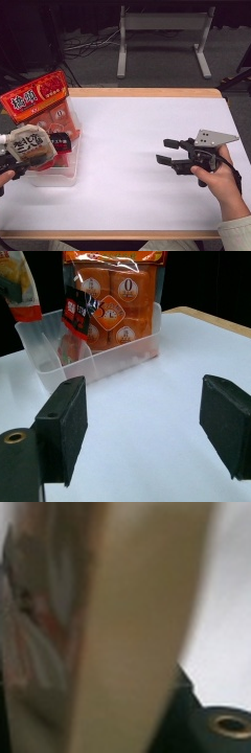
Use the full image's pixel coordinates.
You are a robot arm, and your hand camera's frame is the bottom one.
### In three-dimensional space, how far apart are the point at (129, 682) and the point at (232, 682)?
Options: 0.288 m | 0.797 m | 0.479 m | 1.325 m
0.288 m

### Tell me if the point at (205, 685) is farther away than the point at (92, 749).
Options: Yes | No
Yes

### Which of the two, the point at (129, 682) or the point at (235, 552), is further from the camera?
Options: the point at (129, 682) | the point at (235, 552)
the point at (235, 552)

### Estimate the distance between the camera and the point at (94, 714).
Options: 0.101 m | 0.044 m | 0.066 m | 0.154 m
0.066 m

